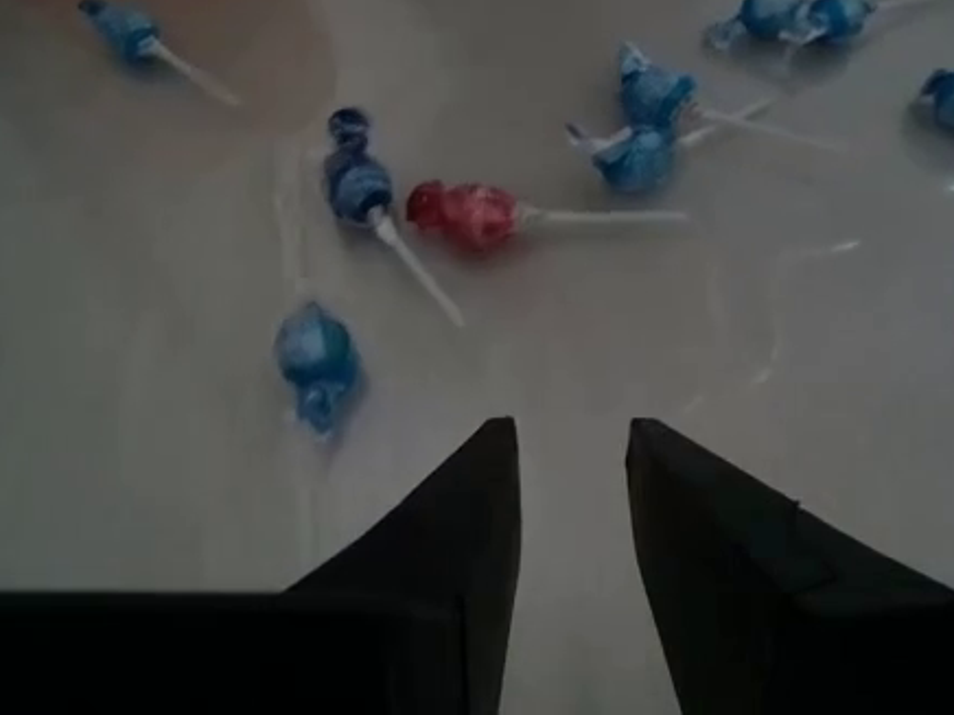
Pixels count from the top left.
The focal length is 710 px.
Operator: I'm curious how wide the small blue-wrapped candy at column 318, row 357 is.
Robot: 1.8 centimeters.
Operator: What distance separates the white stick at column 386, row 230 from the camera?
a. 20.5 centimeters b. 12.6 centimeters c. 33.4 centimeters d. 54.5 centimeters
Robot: a.
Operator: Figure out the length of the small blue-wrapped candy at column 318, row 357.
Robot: 2.9 centimeters.
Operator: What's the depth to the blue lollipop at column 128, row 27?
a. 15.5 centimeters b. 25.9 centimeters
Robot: b.
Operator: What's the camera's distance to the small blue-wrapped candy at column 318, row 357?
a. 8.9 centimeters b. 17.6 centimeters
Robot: b.
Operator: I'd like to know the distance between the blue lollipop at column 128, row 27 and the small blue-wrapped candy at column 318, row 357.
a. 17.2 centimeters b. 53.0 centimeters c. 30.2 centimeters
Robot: a.
